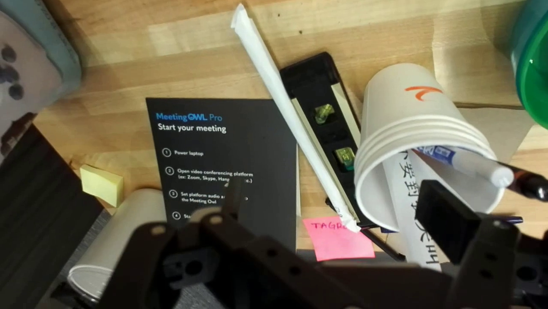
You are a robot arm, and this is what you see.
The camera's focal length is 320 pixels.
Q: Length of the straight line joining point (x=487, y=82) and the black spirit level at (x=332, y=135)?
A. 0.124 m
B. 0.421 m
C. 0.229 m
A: A.
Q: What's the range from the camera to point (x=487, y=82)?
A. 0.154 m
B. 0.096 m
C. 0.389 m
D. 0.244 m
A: D.
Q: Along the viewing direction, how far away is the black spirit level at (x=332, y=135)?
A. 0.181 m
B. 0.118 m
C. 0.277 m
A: C.
